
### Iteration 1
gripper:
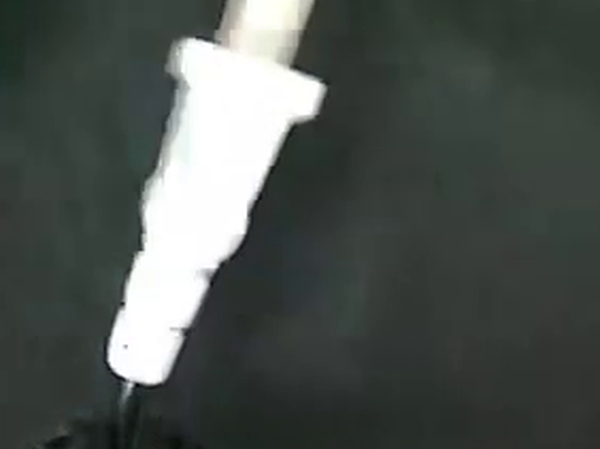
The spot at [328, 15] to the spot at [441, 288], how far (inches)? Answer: 1.5
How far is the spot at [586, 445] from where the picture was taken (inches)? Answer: 5.6
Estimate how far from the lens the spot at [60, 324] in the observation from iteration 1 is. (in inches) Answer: 5.2

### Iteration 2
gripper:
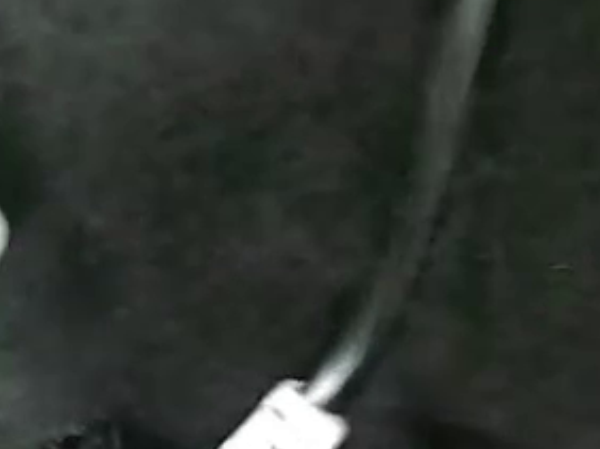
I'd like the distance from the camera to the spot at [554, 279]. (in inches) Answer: 4.4
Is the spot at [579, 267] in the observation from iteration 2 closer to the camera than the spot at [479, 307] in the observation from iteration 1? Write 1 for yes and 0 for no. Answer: 1
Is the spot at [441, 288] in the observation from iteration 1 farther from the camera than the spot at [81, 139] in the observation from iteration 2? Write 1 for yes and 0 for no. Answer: 1
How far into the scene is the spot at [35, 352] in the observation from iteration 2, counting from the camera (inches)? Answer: 4.6
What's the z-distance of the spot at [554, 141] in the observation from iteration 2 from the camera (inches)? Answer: 4.2
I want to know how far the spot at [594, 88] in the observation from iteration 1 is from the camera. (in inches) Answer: 4.9
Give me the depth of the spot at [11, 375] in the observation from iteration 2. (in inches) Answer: 4.6
